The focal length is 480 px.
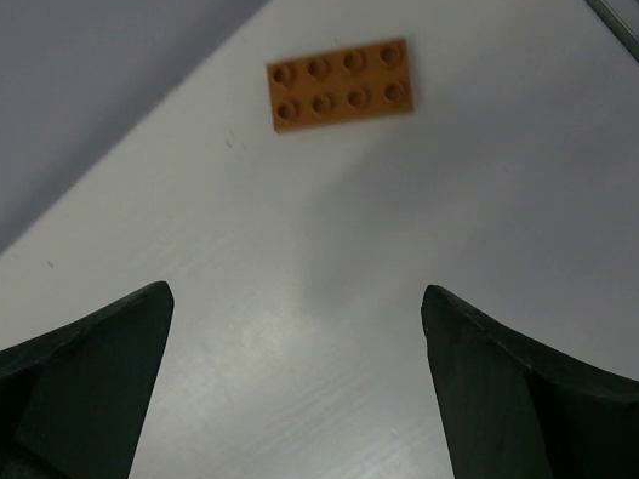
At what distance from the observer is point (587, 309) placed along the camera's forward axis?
0.667 feet

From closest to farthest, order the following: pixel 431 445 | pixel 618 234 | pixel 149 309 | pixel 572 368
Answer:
1. pixel 572 368
2. pixel 149 309
3. pixel 618 234
4. pixel 431 445

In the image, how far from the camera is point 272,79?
21.2cm

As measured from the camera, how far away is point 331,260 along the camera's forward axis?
0.222 m

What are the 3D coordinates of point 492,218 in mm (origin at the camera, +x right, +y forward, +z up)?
(75, 208, 9)

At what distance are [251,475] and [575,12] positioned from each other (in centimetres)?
25.8

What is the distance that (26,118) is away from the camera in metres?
0.235

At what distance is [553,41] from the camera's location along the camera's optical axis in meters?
0.198

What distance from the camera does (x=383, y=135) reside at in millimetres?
214

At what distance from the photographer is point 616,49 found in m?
0.195

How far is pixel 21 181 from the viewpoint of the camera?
242 mm

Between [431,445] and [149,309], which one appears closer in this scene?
[149,309]

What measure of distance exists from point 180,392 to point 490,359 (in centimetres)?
19.0

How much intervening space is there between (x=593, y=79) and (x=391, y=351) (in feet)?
0.474

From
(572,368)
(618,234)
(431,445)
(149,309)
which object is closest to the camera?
(572,368)

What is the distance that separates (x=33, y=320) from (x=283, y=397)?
0.143 meters

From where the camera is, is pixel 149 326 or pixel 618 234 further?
pixel 618 234

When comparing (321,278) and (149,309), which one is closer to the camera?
(149,309)

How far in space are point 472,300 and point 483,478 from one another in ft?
0.402

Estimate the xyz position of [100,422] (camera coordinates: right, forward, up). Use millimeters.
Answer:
(-47, 101, -39)

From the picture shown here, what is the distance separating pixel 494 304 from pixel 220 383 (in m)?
0.136

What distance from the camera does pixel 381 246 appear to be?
0.714 feet

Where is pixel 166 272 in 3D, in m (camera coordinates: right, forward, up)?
(-0.077, 0.238, -0.016)
